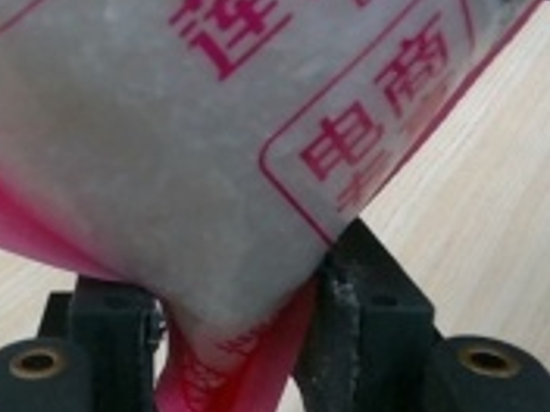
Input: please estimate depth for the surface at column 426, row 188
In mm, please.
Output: 221
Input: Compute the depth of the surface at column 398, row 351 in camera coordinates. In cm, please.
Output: 7.9
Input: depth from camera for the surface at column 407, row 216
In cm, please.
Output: 21.0
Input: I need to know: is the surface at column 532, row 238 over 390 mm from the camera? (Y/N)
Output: N.
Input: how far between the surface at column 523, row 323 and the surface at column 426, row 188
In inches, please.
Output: 2.2
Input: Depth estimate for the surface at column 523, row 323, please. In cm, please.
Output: 18.1
